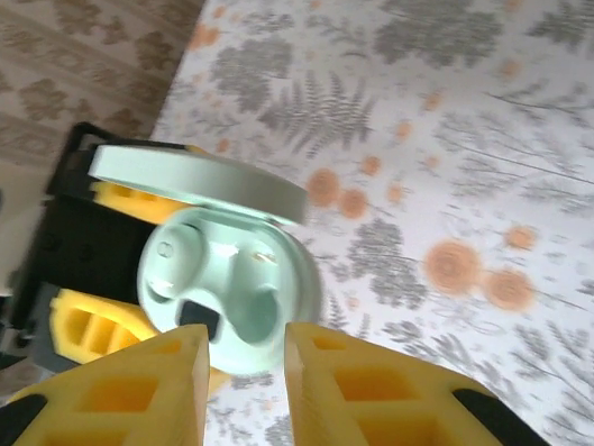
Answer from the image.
Sliding the earbud seen at <172, 260> straight sideways out of the frame, which way is the longer trip, right or left?
right

Which half, top or bottom, does the earbud seen at <172, 260> occupy after the frame is given a three-quarter turn clockwise?
bottom

